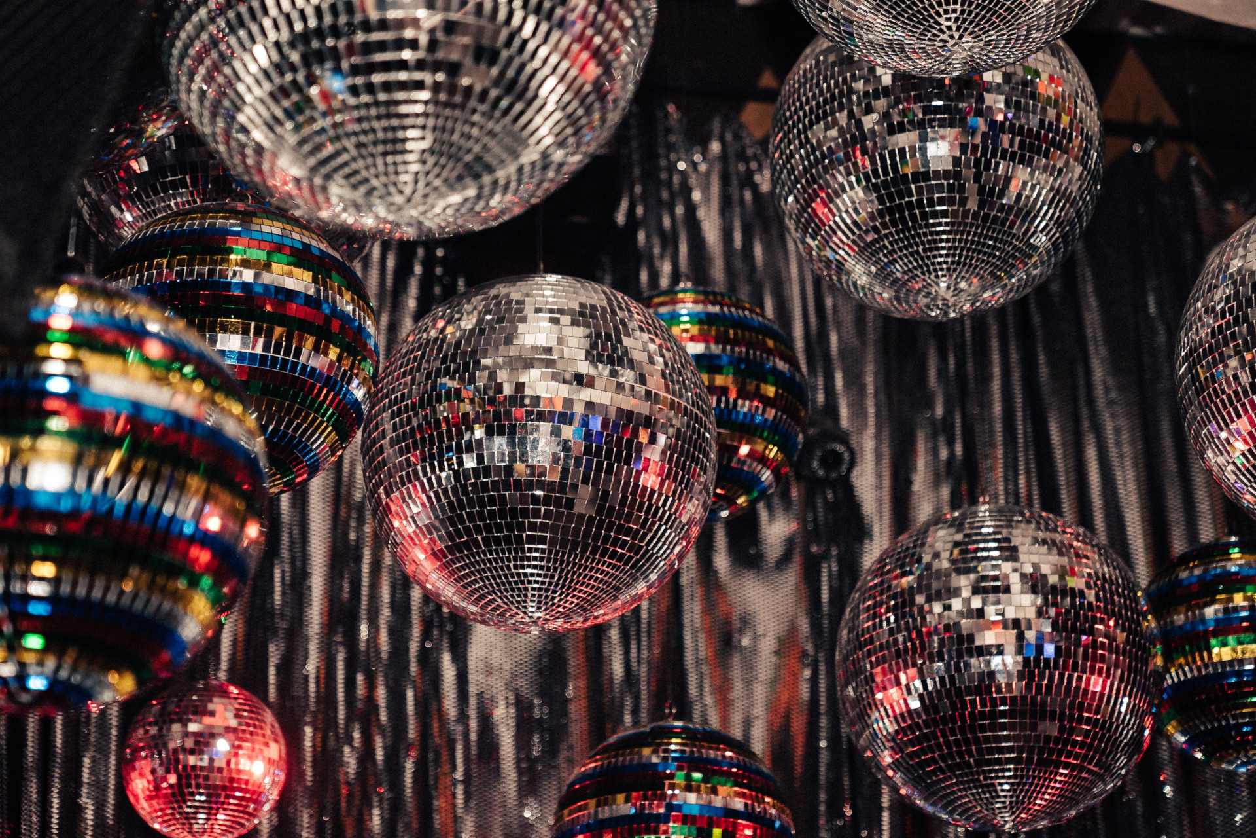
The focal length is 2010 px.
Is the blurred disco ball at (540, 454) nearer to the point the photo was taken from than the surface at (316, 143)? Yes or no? no
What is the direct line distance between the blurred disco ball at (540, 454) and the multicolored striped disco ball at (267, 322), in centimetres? around 27.0 cm
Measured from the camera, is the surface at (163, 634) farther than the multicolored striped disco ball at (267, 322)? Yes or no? no
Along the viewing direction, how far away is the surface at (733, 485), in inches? around 79.7 in
